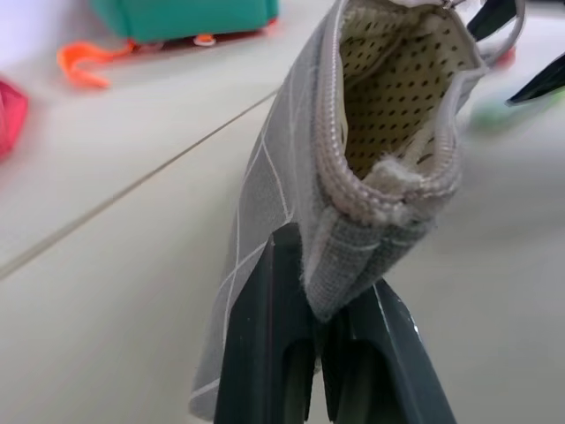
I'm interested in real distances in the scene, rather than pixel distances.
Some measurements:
Measured point to point, pixel <428, 28> and pixel <364, 31> are 2.2 cm apart.
The depth gap between pixel <428, 28> and the farther pixel <122, 185> is 13.2 cm.
The camera depth at pixel <364, 31> is 10.9 cm.
The camera's distance to pixel <486, 18> comes out to 22.8 cm.
The range from the camera to pixel <326, 129> is 6.1 cm.
From the camera's viewpoint, the farther of pixel <418, 95> and pixel <380, 246> is pixel <418, 95>.
A straight line from pixel <380, 246> to pixel <486, 18> would be 25.2 cm long.
The actual distance between pixel <122, 185> and pixel <326, 129> is close to 21.8 cm.
